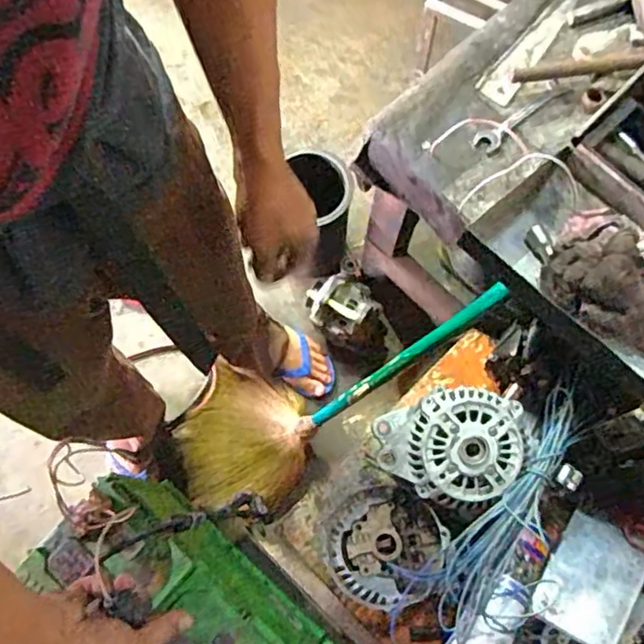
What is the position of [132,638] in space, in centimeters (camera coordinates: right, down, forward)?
(-13.6, 22.7, 41.5)

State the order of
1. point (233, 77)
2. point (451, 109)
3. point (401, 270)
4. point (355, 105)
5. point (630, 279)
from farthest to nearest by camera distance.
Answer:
point (355, 105)
point (401, 270)
point (451, 109)
point (630, 279)
point (233, 77)

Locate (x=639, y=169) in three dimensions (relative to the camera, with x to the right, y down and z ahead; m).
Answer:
(0.357, -0.167, 0.697)

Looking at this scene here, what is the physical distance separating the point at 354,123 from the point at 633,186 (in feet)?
3.341

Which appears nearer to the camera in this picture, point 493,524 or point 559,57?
point 493,524

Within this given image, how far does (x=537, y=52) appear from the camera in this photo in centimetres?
90.6

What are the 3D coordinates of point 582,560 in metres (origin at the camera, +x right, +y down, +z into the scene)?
(0.308, 0.283, 0.679)

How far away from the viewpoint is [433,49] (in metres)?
1.509

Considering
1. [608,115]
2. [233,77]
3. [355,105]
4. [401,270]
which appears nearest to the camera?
[233,77]

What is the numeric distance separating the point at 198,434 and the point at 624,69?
38.37 inches

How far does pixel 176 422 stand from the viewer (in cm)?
127.8

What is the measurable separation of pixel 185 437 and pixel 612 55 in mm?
996

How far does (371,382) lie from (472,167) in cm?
36.6

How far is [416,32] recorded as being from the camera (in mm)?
1533

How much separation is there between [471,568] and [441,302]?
0.635 m

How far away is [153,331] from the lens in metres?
1.308

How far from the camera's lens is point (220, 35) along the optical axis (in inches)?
18.26

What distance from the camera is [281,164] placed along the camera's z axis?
21.20 inches

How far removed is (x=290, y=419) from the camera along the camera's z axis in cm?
122.0

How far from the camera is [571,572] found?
0.675m

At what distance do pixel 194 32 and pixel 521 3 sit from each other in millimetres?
654

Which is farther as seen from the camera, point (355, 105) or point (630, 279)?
point (355, 105)
